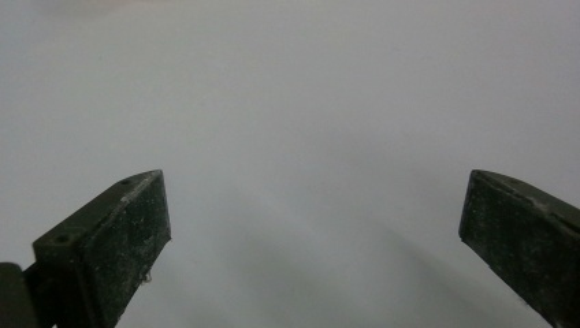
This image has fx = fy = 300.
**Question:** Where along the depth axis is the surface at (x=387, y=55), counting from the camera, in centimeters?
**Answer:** Around 19.7 centimeters.

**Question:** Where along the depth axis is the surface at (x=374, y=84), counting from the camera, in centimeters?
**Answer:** Around 18.0 centimeters.

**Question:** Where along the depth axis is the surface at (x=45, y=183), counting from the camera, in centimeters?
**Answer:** Around 15.6 centimeters.

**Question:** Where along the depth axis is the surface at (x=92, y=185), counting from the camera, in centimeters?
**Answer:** Around 15.2 centimeters.

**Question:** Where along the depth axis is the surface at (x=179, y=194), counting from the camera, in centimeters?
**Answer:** Around 14.4 centimeters.

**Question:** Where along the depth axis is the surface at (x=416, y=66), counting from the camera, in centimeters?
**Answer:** Around 18.8 centimeters.

